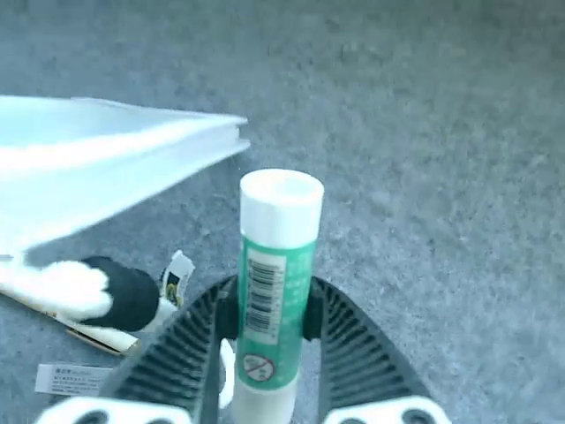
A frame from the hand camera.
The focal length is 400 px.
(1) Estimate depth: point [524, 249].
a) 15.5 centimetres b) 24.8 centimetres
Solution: b
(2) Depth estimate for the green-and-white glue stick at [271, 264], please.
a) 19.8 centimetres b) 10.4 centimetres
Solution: b
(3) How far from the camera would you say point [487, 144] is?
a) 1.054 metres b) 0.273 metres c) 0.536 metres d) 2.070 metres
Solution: b
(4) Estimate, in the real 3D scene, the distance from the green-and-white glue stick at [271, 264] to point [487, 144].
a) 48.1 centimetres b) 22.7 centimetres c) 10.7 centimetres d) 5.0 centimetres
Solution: b
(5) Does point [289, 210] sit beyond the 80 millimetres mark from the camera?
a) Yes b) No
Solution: a
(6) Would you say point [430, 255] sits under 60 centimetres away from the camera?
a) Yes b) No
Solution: a
